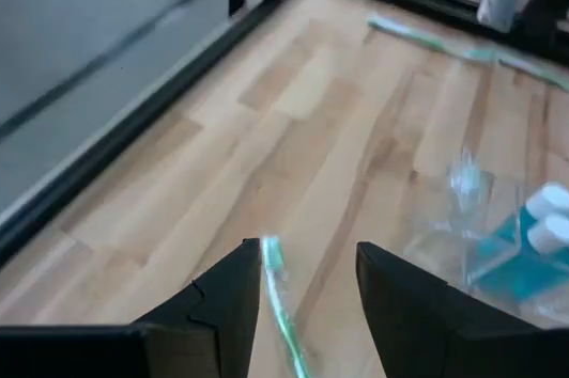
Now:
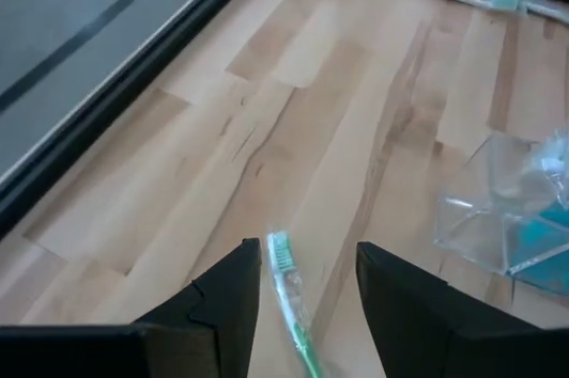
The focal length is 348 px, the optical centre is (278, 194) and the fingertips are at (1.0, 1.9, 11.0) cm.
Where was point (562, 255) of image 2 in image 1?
[505, 267]
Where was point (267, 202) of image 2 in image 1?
[266, 211]
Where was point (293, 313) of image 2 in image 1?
[280, 303]
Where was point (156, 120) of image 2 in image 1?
[174, 139]
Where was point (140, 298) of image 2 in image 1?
[154, 287]
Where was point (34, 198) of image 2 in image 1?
[70, 197]
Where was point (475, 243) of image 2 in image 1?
[440, 256]
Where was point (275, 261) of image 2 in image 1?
[268, 260]
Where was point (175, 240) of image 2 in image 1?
[186, 239]
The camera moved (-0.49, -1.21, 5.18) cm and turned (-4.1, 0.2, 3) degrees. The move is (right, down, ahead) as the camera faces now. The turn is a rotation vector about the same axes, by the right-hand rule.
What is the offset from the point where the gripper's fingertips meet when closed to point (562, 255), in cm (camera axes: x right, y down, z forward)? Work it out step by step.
Same point in image 1: (505, 267)
Lens distortion: small
Without the rotation = (505, 267) rotated by (4.1, -0.2, -3) degrees = (504, 229)
Parallax in x = 504 - 562 = -58 px
Pixels from centre = 504 - 278 = 226 px
Depth = (focal length · move right - pixels from centre · move ahead) / parallax = (348 · (-0.49) - 226 · 5.18) / (-58) = (-170.52 - 1170.68) / (-58) = -1341.2 / (-58) = 23.1 cm
Right of the camera ≈ 19.2 cm
Down from the camera ≈ 4.1 cm
Offset = (right, down, depth) - fingertips = (19.2, 4.1, 23.1) - (1.0, 1.9, 11.0) = (18.2, 2.2, 12.1) cm
Between the fingers? no
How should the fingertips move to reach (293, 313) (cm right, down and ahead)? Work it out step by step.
Same point in image 1: (280, 303)
Lens distortion: small
Without the rotation = (280, 303) rotated by (4.1, -0.2, -3) degrees = (284, 276)
Parallax in y = 276 - 313 = -37 px
Pixels from centre = 276 - 194 = 82 px
Depth = (focal length · move down - pixels from centre · move ahead) / parallax = (348 · (-1.21) - 82 · 5.18) / (-37) = (-421.08 - 424.76) / (-37) = -845.84 / (-37) = 22.9 cm
Right of the camera = (x - centre x) · depth / focal length = (293 - 278) · 22.9 / 348 = 1.0 cm
Down from the camera = (y - centre y) · depth / focal length = (313 - 194) · 22.9 / 348 = 7.8 cm
Offset = (right, down, depth) - fingertips = (1.0, 7.8, 22.9) - (1.0, 1.9, 11.0) = (0.0, 5.9, 11.9) cm
Between the fingers? no
